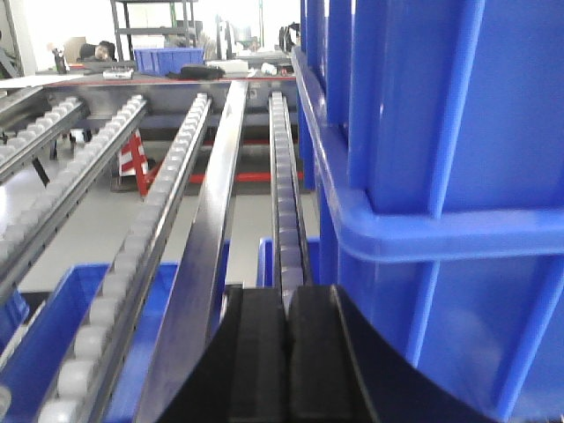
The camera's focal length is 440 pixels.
The range from the camera to the roller lane at x=284, y=195 is 60.9 centimetres.
The picture puts pixel x=456, y=300 at a depth of 24.1 centimetres.
Measured from the camera, pixel x=81, y=190 is 66.7 centimetres away.
Pixel x=187, y=278 is at a depth of 38.4 centimetres.
Straight-line distance, the roller lane at x=284, y=195 to pixel x=81, y=190: 31.4 centimetres.
Of pixel x=94, y=328 and pixel x=494, y=115, the one nearer the lens is pixel x=494, y=115.
